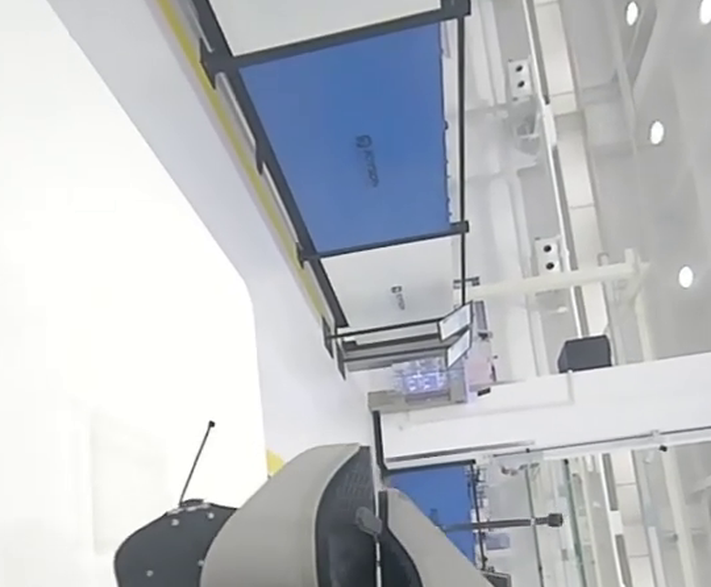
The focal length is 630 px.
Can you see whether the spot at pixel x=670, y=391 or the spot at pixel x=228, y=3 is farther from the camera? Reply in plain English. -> The spot at pixel x=670, y=391, it's more distant.
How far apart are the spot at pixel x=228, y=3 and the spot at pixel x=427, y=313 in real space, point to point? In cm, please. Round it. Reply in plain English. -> Approximately 208 centimetres.
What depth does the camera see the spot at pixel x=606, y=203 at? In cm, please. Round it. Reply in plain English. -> Maybe 538 centimetres.
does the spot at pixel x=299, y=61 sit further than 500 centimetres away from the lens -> No
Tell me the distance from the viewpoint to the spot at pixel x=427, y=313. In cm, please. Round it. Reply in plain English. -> Estimated at 404 centimetres.
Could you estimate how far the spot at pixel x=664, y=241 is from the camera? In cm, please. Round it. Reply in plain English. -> It's about 491 centimetres away.
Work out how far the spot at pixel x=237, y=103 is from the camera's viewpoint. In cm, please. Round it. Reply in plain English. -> The depth is 281 centimetres.
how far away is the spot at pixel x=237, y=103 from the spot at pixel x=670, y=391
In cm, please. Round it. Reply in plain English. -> Approximately 306 centimetres.
